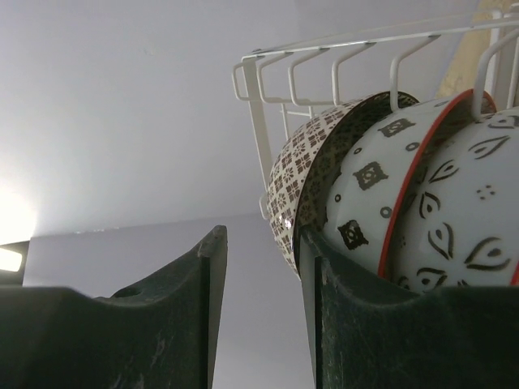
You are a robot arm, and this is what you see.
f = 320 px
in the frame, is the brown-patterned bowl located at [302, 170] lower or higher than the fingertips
In the frame, the brown-patterned bowl located at [302, 170] appears higher than the fingertips.
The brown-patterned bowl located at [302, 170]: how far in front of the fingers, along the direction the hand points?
About 1.3 cm along the axis.
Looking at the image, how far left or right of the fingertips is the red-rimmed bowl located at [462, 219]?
It's 5.5 cm right.
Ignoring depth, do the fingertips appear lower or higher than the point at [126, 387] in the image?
The fingertips are higher in the image.
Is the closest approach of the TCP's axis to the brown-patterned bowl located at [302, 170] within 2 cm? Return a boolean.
False
